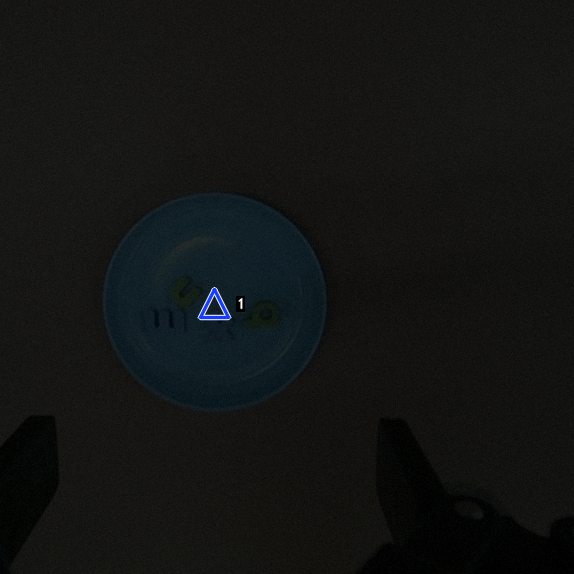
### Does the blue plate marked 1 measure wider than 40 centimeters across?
No

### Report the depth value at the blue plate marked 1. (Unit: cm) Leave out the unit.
50.6

